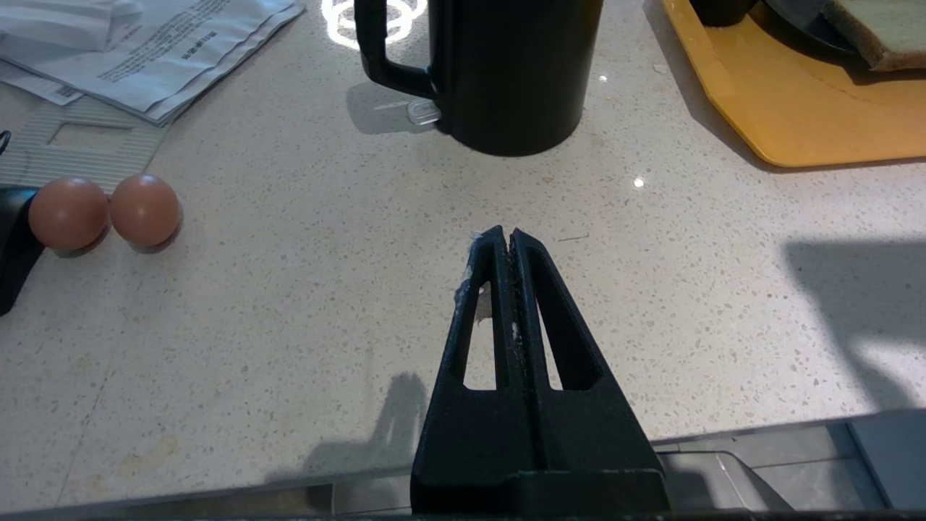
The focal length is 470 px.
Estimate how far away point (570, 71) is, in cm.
35.1
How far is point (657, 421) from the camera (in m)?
0.293
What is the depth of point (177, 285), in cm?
34.2
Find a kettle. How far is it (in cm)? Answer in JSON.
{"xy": [506, 73], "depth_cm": 33.7}
